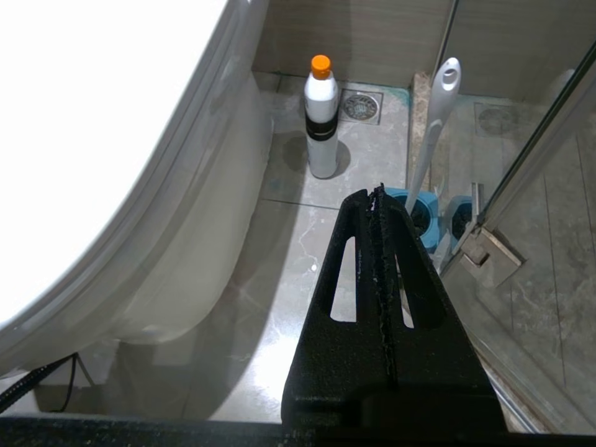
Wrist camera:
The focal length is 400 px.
Prompt: What's the depth of the orange cap at pixel [321, 67] in this frame?
1) 62.1 centimetres
2) 95.2 centimetres
3) 40.5 centimetres
Response: 1

Prompt: Which sits closer to the camera, the spot at [82, 139] or the spot at [542, 80], in this frame?
1) the spot at [542, 80]
2) the spot at [82, 139]
Response: 1

Prompt: If I drew a straight line from the spot at [557, 321] to the spot at [593, 291], how long would it be?
1) 7.5 centimetres
2) 2.2 centimetres
3) 4.1 centimetres
4) 1.2 centimetres
Response: 1

Prompt: What's the straight distance from the spot at [82, 139] over to the spot at [418, 44]?
1) 99.5 centimetres
2) 49.7 centimetres
3) 35.1 centimetres
4) 70.3 centimetres
Response: 4

Prompt: Not the pixel distance, the real one: how far is the orange cap at pixel [321, 67] from the spot at [542, 80]?
1) 37.5 centimetres
2) 59.2 centimetres
Response: 1

Prompt: Find the distance between the spot at [557, 321] and the camera.
1) 152.6 centimetres
2) 300.9 centimetres
3) 39.2 centimetres
4) 77.4 centimetres
Response: 3

Prompt: So how far away from us is the spot at [481, 214] in this picture?
1) 3.8 centimetres
2) 18.3 centimetres
3) 8.3 centimetres
4) 40.1 centimetres
Response: 4

Prompt: camera to the spot at [418, 44] distance pls
1) 81.9 centimetres
2) 43.1 centimetres
Response: 1

